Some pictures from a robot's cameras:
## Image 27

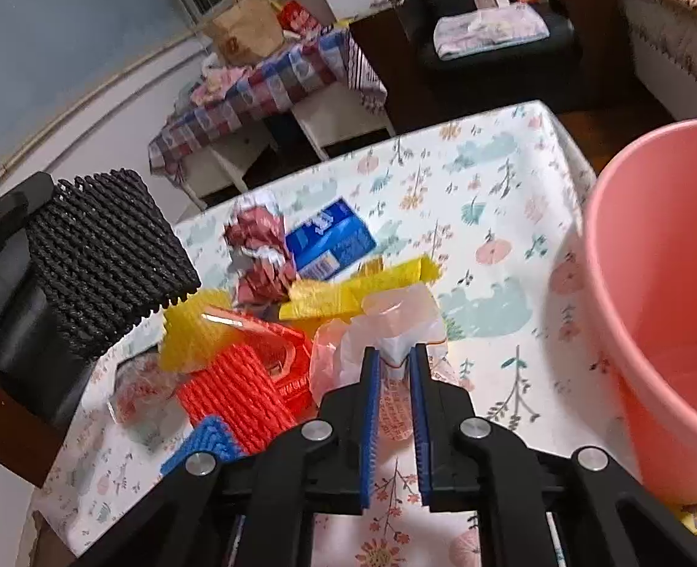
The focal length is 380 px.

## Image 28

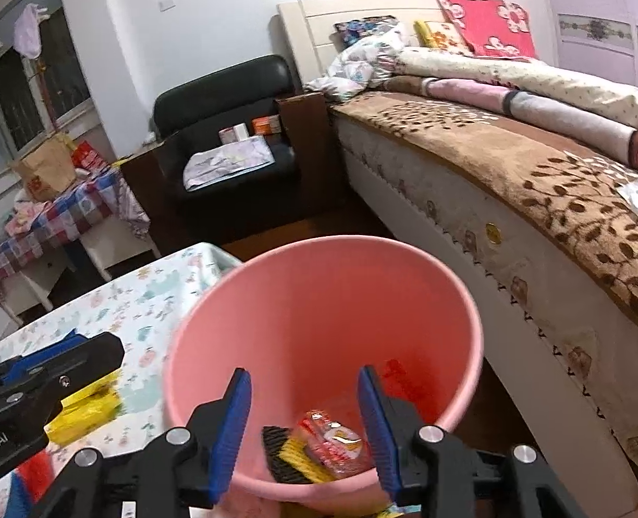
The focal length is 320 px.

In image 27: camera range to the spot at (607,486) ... 51 millimetres
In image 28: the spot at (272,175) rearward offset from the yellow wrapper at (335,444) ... 964 millimetres
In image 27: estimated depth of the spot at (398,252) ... 262 millimetres
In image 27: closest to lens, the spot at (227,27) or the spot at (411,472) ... The spot at (411,472)
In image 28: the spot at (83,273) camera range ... 1614 millimetres
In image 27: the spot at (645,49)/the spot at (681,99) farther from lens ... The spot at (645,49)
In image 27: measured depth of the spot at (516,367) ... 163 millimetres
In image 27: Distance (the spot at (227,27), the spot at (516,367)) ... 1845 millimetres
